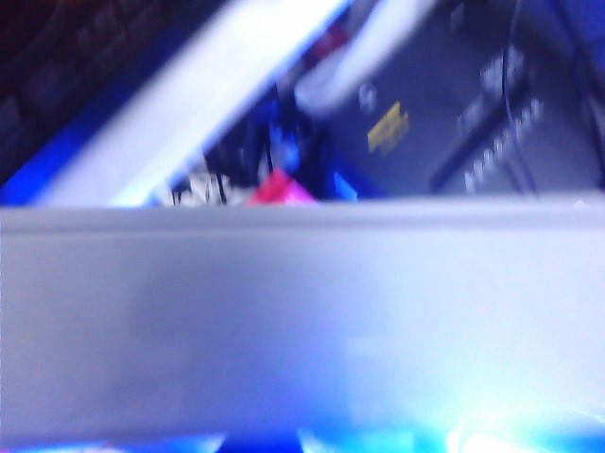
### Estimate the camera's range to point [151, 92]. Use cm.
33.0

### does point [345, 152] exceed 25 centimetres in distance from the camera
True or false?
true

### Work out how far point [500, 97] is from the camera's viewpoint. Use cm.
61.3

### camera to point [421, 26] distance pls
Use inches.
24.8

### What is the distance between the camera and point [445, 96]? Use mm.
612

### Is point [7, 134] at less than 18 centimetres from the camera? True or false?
false

